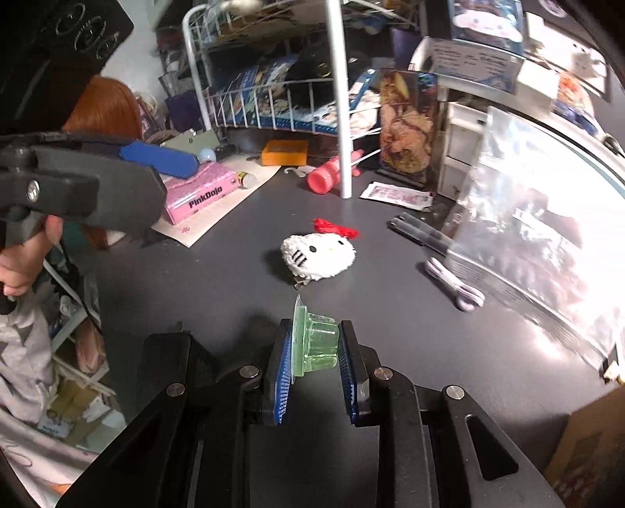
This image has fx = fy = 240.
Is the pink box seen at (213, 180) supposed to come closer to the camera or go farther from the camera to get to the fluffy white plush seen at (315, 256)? closer
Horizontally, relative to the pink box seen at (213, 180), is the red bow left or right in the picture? right
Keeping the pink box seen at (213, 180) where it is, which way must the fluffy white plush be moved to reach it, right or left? left
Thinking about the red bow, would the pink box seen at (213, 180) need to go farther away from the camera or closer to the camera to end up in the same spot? closer
